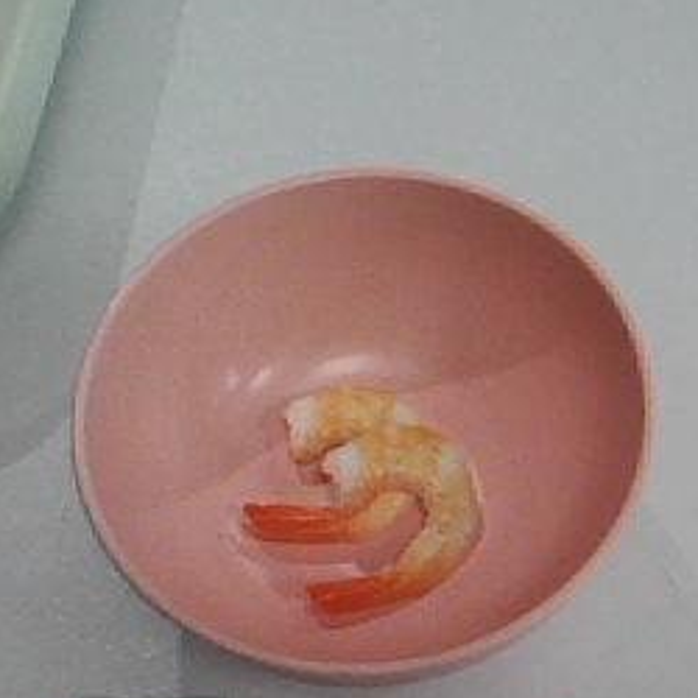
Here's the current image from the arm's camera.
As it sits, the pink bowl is 5.7 cm tall.
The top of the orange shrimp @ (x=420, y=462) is 2.5 cm above the work surface.
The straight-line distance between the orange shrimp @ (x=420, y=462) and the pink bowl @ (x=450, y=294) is 4.6 cm.
